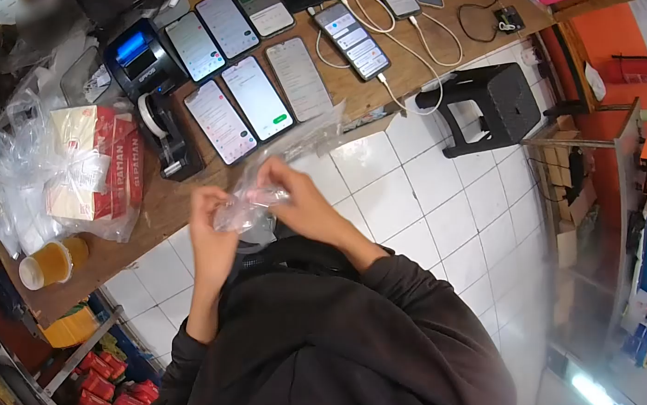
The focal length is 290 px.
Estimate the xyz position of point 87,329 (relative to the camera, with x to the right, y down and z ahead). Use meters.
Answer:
(-1.169, 0.634, 0.955)

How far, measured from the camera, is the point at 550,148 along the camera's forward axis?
4.554 ft

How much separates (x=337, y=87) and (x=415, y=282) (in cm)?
37.7

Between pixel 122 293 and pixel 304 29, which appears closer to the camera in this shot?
pixel 304 29

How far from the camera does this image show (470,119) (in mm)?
1475

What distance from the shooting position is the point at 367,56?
1.689 ft

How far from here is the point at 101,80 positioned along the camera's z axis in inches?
17.36

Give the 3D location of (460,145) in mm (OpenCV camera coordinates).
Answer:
(697, -290, 1306)

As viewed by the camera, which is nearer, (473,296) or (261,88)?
(261,88)

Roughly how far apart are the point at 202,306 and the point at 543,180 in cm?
211.5

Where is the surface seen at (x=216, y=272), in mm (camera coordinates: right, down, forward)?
(-131, 86, 326)

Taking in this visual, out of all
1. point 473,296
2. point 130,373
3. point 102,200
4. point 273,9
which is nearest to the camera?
point 102,200

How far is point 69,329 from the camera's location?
2.930ft

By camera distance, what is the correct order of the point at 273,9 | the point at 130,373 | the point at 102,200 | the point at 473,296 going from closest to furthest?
1. the point at 102,200
2. the point at 273,9
3. the point at 130,373
4. the point at 473,296

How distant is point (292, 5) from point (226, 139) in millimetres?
314

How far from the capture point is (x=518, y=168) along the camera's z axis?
5.256 ft

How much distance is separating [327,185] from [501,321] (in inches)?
74.21

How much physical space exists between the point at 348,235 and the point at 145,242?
1.394ft

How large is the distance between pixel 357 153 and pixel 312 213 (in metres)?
1.089

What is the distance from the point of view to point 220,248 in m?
0.326

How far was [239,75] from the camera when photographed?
1.576ft

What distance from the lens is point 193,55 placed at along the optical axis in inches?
18.16

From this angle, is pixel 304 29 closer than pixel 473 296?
Yes
